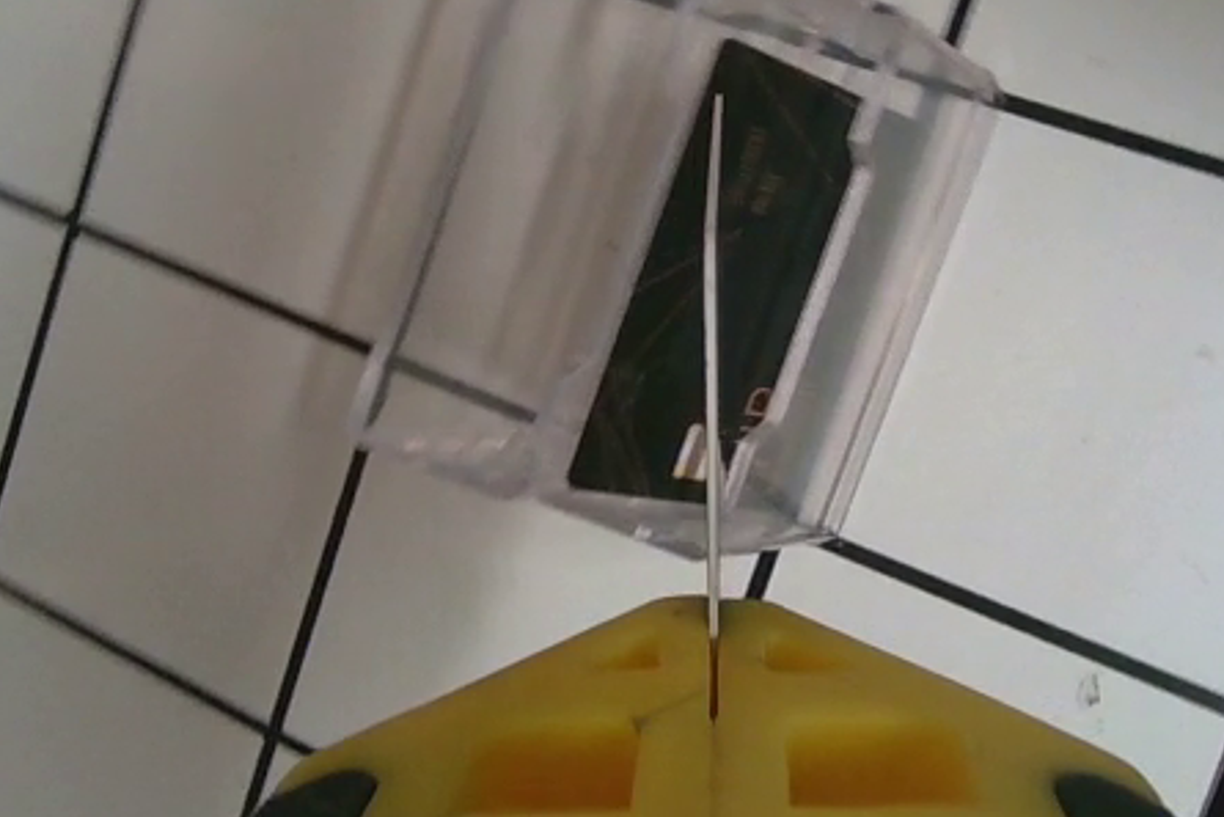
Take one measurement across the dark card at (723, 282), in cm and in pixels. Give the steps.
Physical span ≈ 8.4 cm
Endpoints: (648, 495), (799, 70)
Apparent span = sqrt((799 - 648)^2 + (495 - 70)^2) = 451 px
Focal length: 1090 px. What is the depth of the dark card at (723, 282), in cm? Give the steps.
Distance = focal length * physical span / apparent span = 1090 * 8.4 / 451 = 20.3 cm
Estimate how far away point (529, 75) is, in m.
0.251
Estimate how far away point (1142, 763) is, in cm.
21.7
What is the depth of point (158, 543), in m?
0.277
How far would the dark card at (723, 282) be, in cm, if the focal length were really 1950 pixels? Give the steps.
Distance = focal length * physical span / apparent span = 1950 * 8.4 / 451 = 36.3 cm
